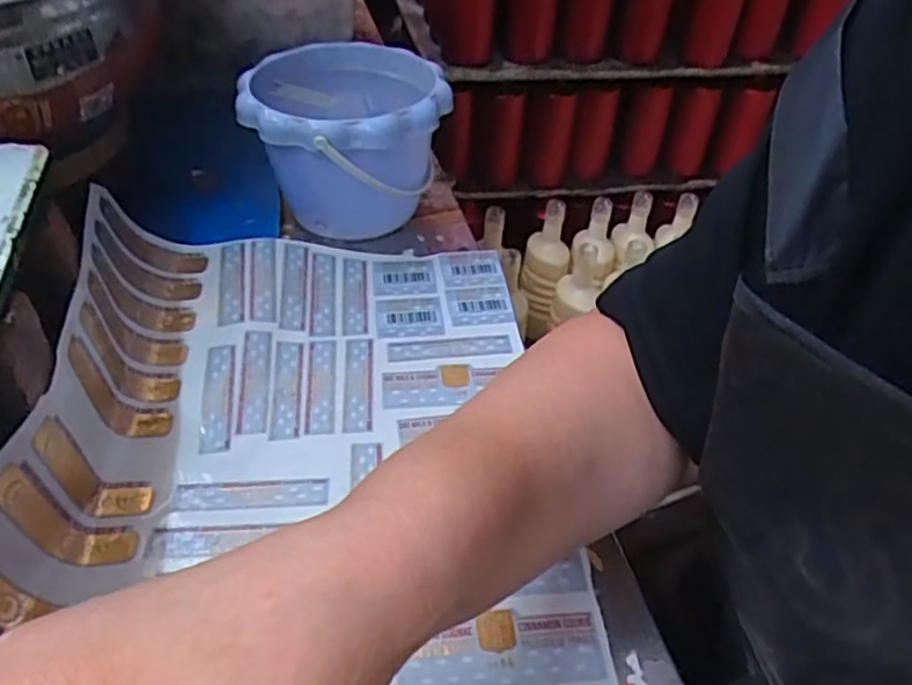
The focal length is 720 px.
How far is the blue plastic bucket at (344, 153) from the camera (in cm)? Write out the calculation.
Edges: (235, 107), (453, 107)
True span ~ 17.5 cm
Apparent span = 453 - 235 = 218 px
Depth = focal length * true span / apparent span = 720 * 17.5 / 218 = 57.8 cm
